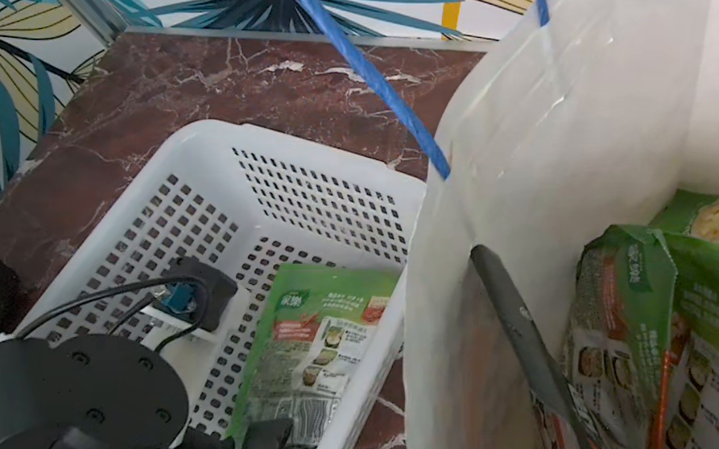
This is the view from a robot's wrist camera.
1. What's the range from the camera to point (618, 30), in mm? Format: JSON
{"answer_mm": 225}
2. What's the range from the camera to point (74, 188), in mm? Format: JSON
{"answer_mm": 698}
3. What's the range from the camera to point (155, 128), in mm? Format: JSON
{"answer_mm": 704}
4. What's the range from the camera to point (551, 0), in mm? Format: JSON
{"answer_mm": 200}
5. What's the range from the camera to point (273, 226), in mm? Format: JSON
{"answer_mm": 548}
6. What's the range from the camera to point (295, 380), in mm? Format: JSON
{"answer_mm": 445}
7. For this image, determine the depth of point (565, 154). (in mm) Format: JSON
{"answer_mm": 253}
